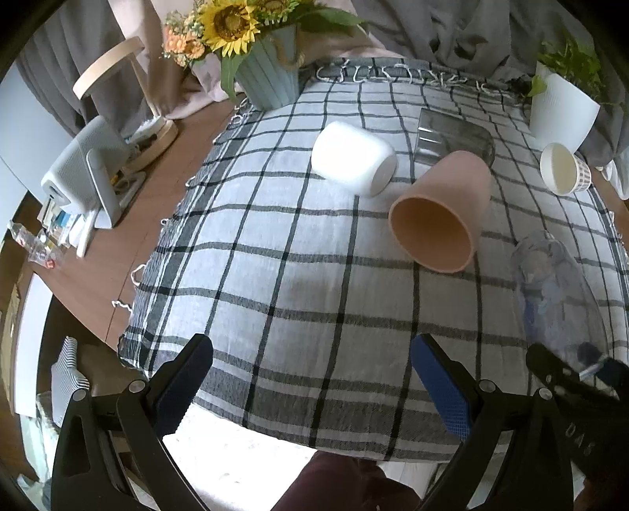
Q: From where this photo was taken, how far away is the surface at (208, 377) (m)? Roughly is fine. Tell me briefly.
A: Close to 0.18 m.
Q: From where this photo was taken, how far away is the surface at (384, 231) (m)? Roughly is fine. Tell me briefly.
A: Close to 0.22 m.
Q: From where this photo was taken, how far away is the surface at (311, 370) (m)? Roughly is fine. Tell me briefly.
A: Close to 0.17 m.
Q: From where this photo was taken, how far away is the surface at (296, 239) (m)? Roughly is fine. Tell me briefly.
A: Close to 0.23 m.
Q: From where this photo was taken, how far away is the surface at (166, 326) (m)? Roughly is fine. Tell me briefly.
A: Close to 0.22 m.
